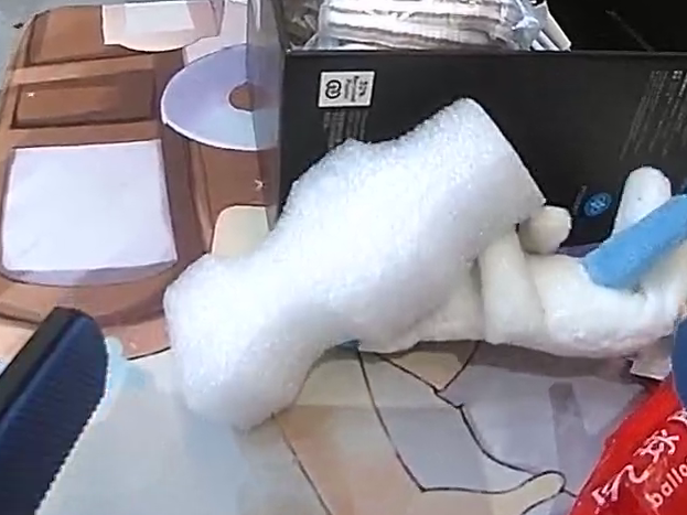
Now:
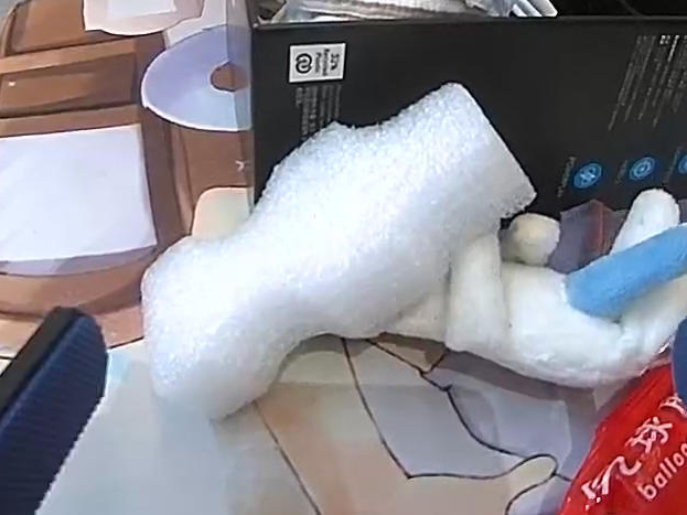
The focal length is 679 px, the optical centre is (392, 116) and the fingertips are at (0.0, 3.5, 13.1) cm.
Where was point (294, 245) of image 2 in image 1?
[319, 258]
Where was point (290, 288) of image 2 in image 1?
[317, 300]
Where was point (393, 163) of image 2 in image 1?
[412, 176]
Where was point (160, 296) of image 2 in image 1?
[184, 311]
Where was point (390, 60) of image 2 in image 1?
[413, 84]
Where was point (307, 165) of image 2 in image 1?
[326, 181]
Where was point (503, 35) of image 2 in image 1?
[521, 64]
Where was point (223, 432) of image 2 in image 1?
[247, 444]
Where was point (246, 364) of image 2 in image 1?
[273, 375]
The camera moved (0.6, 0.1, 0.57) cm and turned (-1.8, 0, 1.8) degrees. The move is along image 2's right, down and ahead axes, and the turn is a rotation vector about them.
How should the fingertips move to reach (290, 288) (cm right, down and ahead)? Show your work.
Match in image 1: (317, 300)
Lens distortion: small
Corrected for the turn = (317, 300) rotated by (1.8, 0, -1.8) degrees = (323, 280)
Parallax in x = 323 − 290 = 33 px
Pixels from centre = 323 − 392 = -69 px
Depth = (focal length × move right − pixels from centre × move ahead) / parallax = (679 × 0.6 − (-69) × 0.57) / 33 = (407.4 − (-39.33)) / 33 = 446.73 / 33 = 13.5 cm
Right of the camera = (x − centre x) × depth / focal length = (290 − 392) × 13.5 / 679 = -2.0 cm
Down from the camera = (y − centre y) × depth / focal length = (288 − 116) × 13.5 / 679 = 3.4 cm
Offset = (right, down, depth) − fingertips = (-2.0, 3.4, 13.5) − (0.0, 3.5, 13.1) = (-2.0, -0.1, 0.4) cm
Between the fingers? maybe
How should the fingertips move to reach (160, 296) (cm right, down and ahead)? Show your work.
Match in image 1: (184, 311)
Lens distortion: too large to triangulate
Depth ≈ 14.3 cm
Right of the camera ≈ -5.2 cm
Down from the camera ≈ 4.1 cm
Offset = (right, down, depth) − fingertips = (-5.2, 4.1, 14.3) − (0.0, 3.5, 13.1) = (-5.2, 0.6, 1.2) cm
Between the fingers? no
